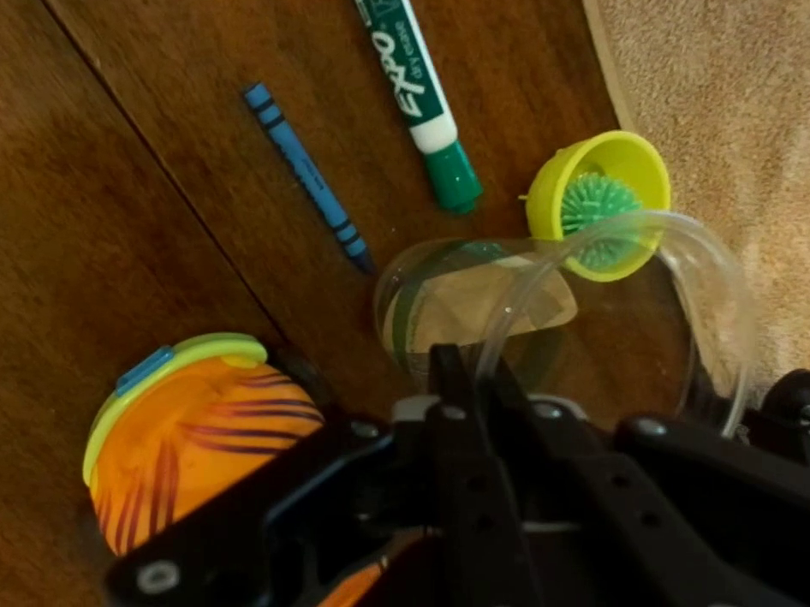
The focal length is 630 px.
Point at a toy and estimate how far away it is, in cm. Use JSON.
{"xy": [201, 465], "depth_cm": 18.4}
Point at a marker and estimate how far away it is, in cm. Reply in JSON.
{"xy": [413, 84], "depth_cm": 22.8}
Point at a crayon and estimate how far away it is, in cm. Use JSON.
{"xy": [313, 183], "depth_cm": 23.6}
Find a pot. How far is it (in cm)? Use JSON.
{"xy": [548, 193], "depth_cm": 24.7}
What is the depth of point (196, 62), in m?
0.216
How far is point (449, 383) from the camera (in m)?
0.143
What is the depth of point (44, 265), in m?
0.212
